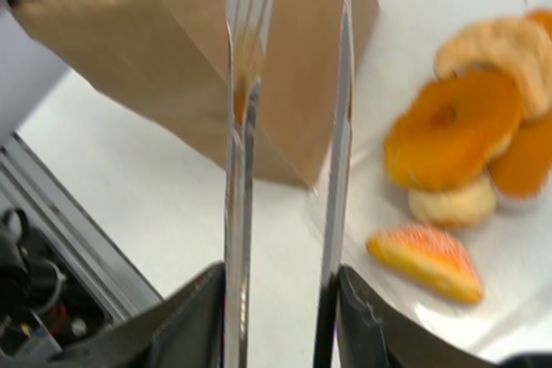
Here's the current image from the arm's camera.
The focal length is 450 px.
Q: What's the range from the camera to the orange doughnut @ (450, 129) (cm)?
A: 39.7 cm
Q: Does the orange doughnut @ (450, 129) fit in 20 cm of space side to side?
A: yes
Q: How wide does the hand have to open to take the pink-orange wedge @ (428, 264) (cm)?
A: 5.2 cm
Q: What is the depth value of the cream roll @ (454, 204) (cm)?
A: 38.9 cm
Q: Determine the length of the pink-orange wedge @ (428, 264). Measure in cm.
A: 10.1 cm
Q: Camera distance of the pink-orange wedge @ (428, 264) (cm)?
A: 39.3 cm
